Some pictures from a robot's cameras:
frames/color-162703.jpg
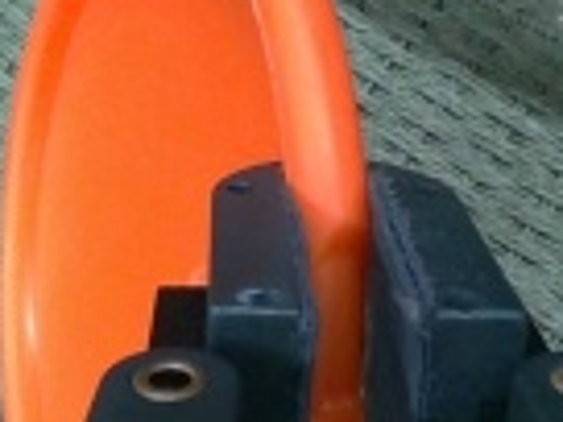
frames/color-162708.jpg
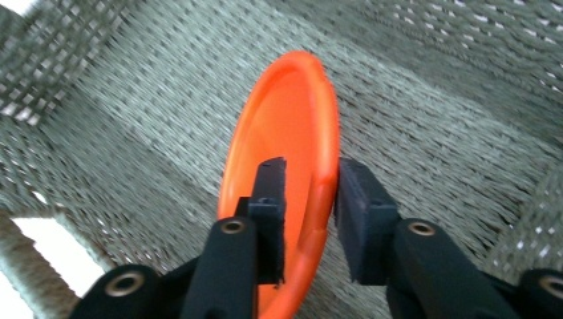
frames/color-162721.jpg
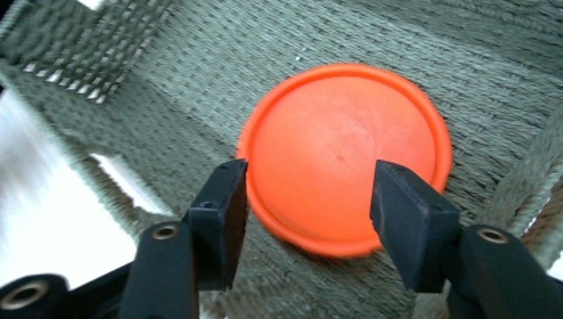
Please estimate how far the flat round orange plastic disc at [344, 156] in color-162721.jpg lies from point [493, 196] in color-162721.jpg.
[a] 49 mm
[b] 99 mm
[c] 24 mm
b

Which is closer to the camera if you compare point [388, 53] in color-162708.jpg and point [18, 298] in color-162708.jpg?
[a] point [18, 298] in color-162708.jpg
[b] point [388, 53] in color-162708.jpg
a

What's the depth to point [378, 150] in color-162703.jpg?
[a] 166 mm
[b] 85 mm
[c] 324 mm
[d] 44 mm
c

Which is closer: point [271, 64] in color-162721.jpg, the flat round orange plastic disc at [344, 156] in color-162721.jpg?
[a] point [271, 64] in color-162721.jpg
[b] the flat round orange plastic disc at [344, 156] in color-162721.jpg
b

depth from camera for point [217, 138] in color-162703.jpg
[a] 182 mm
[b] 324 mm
a

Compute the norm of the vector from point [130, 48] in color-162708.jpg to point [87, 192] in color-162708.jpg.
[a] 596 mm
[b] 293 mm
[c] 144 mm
c

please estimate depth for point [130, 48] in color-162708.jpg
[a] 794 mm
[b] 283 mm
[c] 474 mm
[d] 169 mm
b

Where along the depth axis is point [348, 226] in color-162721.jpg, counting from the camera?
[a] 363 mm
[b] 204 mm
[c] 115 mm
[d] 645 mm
b

